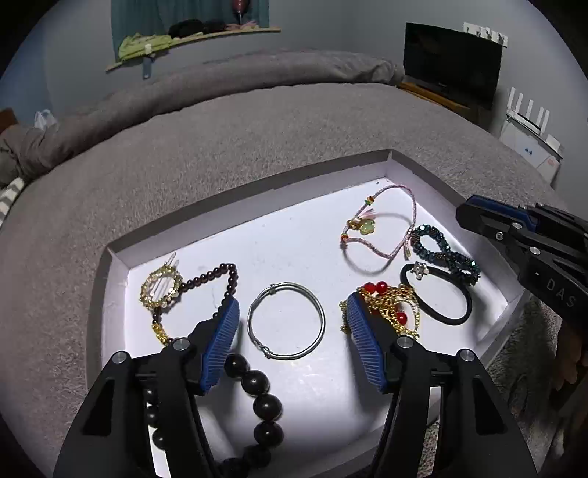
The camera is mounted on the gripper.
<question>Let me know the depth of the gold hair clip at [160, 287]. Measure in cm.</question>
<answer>15.0</answer>
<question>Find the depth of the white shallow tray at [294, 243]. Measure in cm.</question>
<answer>17.5</answer>
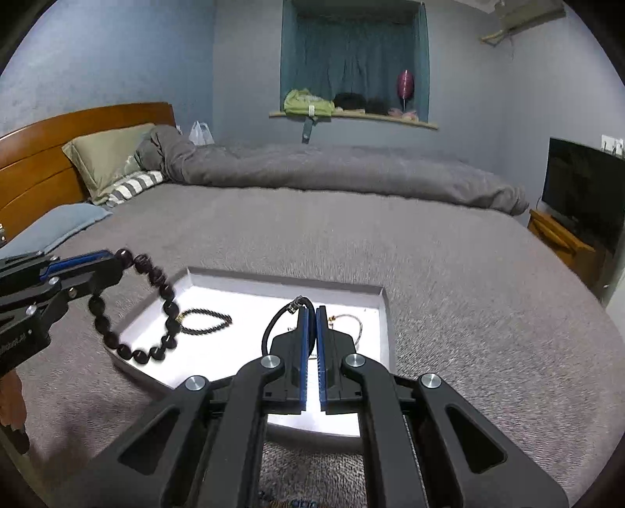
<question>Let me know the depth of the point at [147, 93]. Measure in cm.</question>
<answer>114.7</answer>
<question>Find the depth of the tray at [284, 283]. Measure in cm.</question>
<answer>31.0</answer>
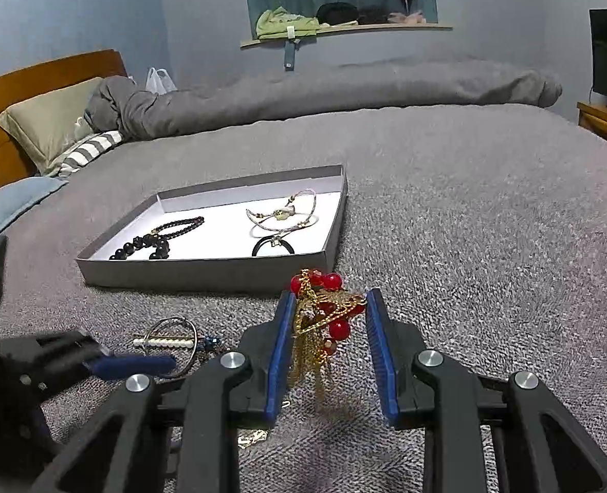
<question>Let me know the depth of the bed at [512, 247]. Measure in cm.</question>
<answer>22.7</answer>
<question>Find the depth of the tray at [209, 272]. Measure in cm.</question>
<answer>24.5</answer>
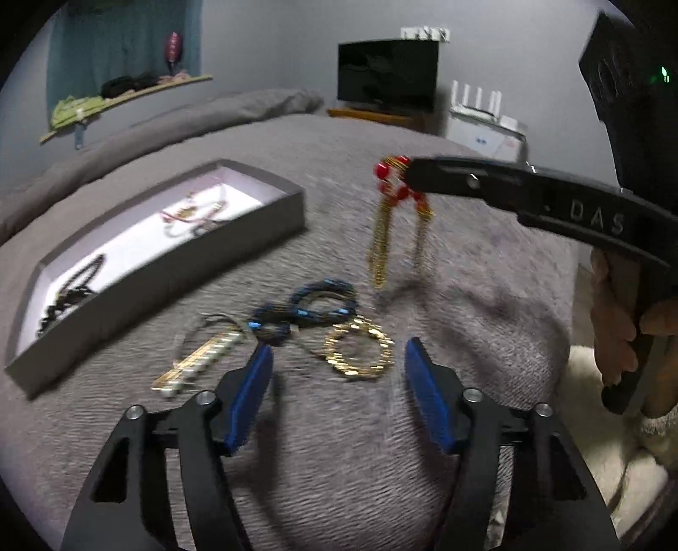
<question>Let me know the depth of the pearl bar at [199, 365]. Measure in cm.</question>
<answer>11.7</answer>
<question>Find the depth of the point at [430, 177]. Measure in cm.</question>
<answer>11.3</answer>
